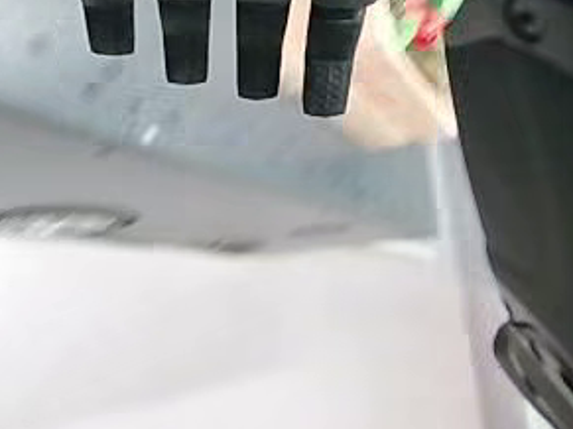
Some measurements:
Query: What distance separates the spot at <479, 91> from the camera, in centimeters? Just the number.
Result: 8.0
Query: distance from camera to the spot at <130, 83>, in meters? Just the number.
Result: 0.419
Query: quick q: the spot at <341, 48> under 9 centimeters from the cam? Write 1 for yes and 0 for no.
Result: 0
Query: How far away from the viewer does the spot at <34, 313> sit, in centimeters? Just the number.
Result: 82.2
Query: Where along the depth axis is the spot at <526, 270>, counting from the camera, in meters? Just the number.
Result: 0.091
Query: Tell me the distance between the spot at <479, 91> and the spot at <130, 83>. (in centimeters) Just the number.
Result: 37.4
